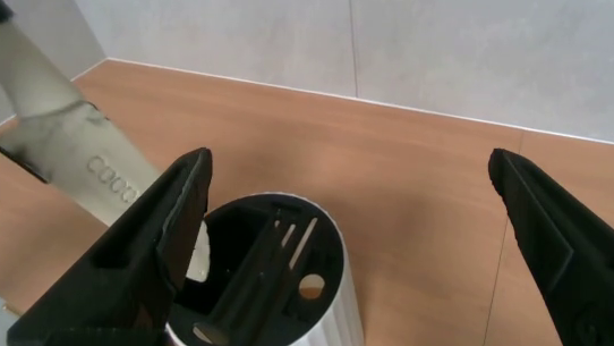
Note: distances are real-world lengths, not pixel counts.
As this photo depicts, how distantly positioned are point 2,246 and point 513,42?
2.955 feet

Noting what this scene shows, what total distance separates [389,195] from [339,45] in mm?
301

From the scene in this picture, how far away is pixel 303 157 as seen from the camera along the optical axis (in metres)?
0.70

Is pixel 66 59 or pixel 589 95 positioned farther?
pixel 66 59

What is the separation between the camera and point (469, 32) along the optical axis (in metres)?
0.55

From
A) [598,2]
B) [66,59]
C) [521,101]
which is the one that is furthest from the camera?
[66,59]

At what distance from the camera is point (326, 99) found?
78.2 cm

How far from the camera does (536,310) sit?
422 mm

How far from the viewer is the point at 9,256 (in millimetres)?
638

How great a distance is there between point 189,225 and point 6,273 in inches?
27.15

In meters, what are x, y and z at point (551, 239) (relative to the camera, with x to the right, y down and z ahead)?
(0.061, 0.017, 0.089)

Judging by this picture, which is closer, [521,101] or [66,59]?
[521,101]

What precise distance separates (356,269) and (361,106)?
0.36 meters

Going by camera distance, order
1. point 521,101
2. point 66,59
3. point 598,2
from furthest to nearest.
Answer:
point 66,59 > point 521,101 > point 598,2

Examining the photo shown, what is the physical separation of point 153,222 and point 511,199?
10.2 cm

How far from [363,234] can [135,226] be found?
1.565ft

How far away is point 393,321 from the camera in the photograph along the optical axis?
0.44m

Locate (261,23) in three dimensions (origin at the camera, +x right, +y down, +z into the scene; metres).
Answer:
(-0.092, -0.305, 0.752)

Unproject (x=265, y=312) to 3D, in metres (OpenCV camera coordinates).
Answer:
(-0.029, 0.101, 0.269)

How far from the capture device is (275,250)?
30.6 centimetres

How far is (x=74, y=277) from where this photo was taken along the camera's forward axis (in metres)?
0.08

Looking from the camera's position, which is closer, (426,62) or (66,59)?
(426,62)

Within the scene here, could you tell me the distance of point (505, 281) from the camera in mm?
455
